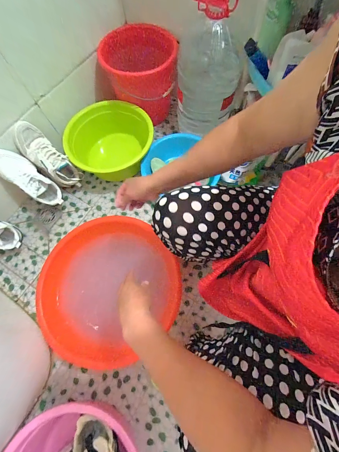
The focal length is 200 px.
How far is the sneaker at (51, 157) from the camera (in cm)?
82.6
